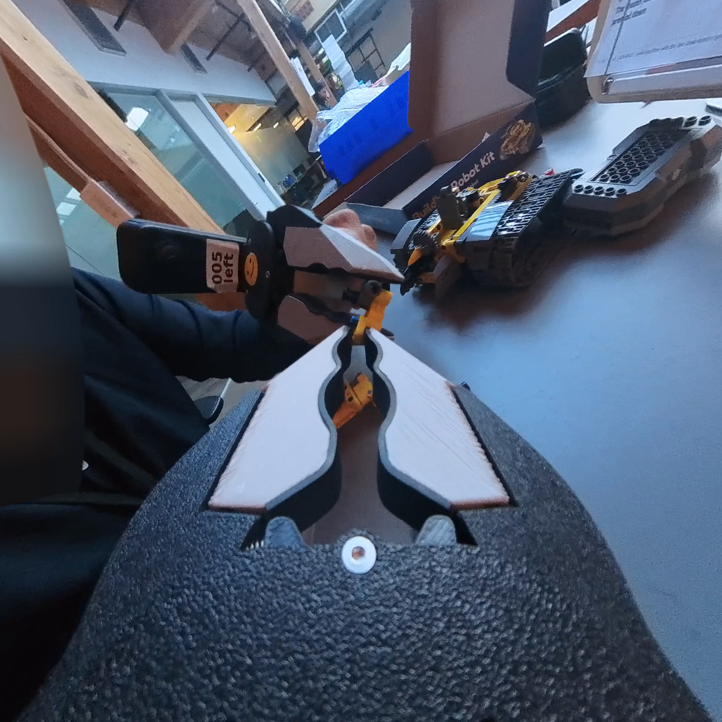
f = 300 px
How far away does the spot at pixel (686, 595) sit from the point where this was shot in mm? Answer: 112 mm.
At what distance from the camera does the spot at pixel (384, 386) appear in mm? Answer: 100 mm.
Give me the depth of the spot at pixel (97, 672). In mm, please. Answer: 40 mm.
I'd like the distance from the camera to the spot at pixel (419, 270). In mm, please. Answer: 306 mm.
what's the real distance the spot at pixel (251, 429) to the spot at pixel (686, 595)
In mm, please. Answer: 167 mm.
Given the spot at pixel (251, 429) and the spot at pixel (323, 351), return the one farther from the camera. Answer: The spot at pixel (323, 351).
